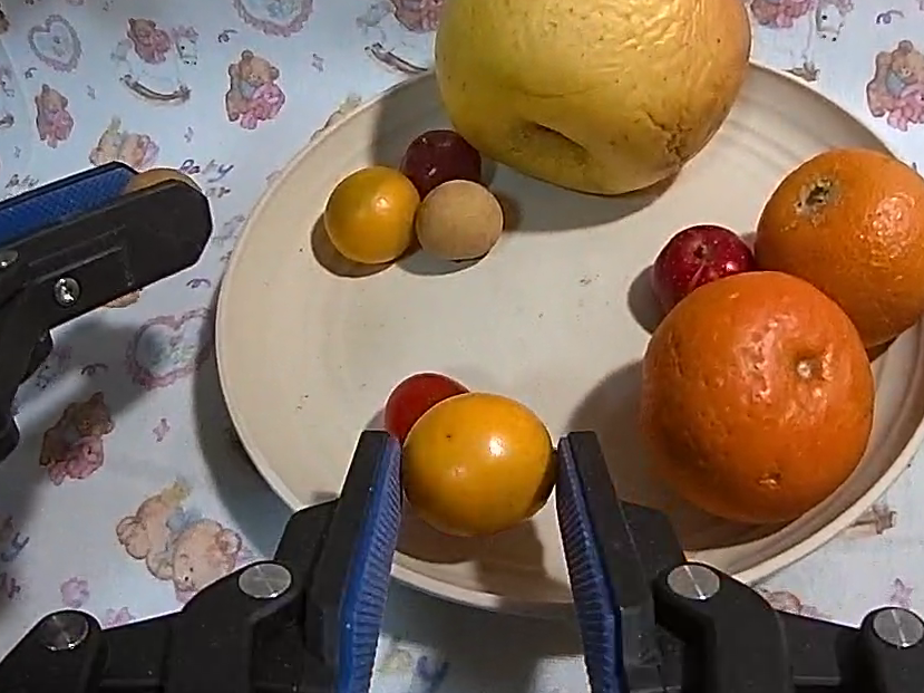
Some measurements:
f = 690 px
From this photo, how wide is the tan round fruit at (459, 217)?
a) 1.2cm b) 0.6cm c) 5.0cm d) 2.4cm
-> d) 2.4cm
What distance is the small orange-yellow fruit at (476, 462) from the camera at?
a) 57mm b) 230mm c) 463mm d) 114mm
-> d) 114mm
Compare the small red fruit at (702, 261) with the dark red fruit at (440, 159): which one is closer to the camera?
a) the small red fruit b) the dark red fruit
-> a) the small red fruit
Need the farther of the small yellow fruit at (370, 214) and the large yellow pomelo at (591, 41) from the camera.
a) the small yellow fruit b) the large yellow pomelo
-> a) the small yellow fruit
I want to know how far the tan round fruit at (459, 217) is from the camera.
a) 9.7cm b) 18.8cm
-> b) 18.8cm
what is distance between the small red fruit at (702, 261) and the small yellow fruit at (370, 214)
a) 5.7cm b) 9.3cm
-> b) 9.3cm
